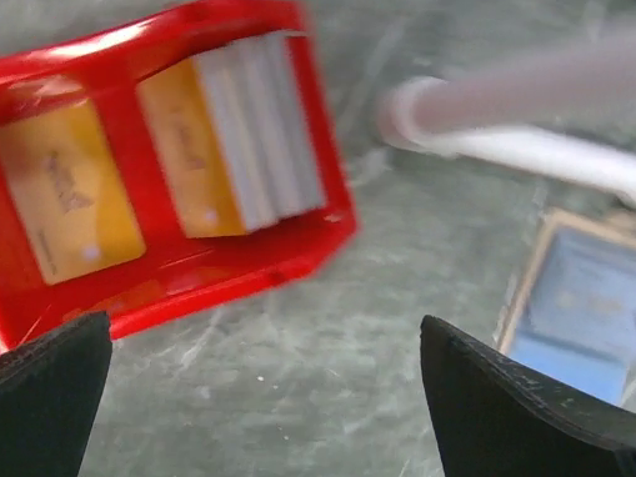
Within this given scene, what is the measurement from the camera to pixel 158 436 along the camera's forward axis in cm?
31.4

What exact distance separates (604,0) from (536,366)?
9.16 inches

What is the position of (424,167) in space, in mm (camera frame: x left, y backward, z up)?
(-63, -330, 42)

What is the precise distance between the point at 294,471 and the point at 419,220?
17.8 cm

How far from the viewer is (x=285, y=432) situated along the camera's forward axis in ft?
1.098

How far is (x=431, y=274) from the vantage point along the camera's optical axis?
0.342 meters

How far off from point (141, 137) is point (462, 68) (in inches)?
7.46

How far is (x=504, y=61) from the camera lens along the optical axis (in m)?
0.332

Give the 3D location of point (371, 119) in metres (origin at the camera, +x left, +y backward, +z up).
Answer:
(-0.030, -0.317, 0.069)

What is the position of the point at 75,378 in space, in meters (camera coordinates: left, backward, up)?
(0.056, -0.120, -0.032)

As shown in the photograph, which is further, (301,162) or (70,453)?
(301,162)

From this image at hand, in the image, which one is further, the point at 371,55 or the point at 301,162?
the point at 371,55

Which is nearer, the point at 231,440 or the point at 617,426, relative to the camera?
the point at 617,426

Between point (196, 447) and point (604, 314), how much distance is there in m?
0.273

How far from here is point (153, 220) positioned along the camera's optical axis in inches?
11.54

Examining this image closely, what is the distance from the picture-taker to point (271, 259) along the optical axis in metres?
0.246

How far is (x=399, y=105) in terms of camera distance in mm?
272

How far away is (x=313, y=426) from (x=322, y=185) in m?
0.162

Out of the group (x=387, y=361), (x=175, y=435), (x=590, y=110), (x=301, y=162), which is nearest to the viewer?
(x=590, y=110)

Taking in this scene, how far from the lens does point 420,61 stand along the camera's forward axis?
31.9 cm

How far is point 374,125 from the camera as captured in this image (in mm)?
318

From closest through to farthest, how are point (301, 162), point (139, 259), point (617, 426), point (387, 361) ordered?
1. point (617, 426)
2. point (301, 162)
3. point (139, 259)
4. point (387, 361)

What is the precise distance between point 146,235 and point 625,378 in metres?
0.337
